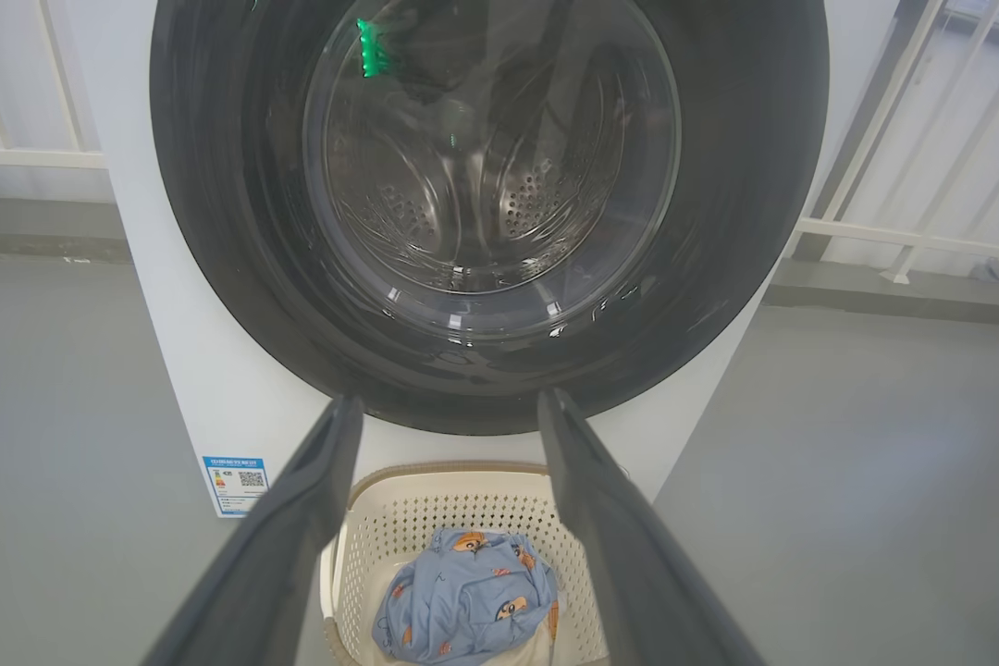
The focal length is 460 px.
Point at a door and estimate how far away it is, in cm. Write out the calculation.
Pixel: (759, 184)
Endpoints: (176, 217), (796, 217)
Span in the image = 796 − 176 = 620 px
Physical span ≈ 45.6 cm
Depth = focal length × physical span ÷ span in the image = 460 × 45.6 ÷ 620 = 33.8 cm
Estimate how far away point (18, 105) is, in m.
0.936
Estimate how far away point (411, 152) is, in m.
0.389
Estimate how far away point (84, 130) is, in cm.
97.4
